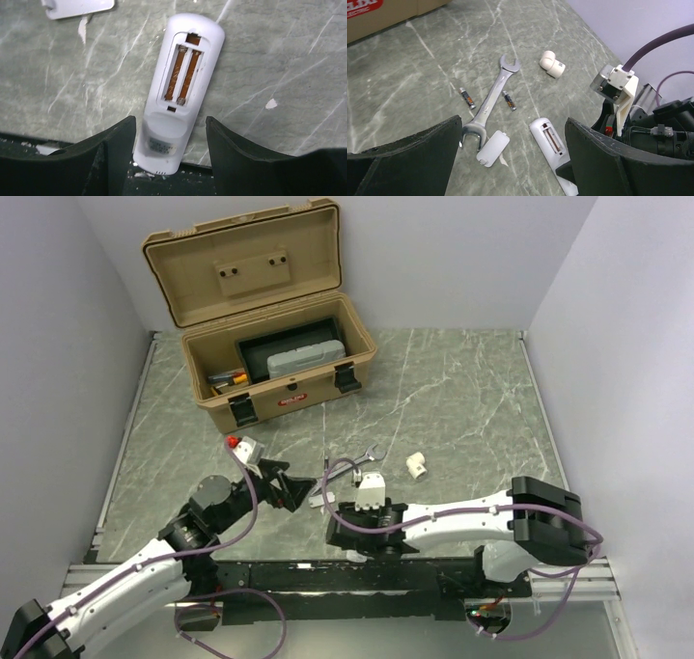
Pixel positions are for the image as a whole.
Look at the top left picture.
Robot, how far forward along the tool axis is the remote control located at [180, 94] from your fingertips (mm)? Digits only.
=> 15
